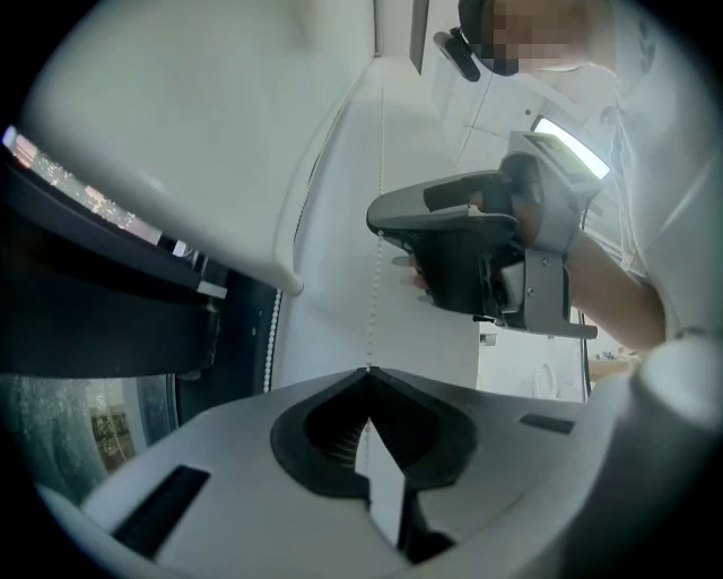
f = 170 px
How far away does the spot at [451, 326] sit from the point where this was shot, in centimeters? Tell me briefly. About 16.4 cm.
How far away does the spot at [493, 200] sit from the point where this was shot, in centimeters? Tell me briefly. About 8.5 cm.
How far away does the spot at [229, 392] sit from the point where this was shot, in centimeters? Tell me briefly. About 13.2 cm.
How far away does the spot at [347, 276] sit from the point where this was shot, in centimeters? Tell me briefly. About 19.0 cm.
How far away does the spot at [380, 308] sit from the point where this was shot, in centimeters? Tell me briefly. About 17.7 cm.
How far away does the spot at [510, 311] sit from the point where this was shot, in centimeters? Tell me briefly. About 9.1 cm.
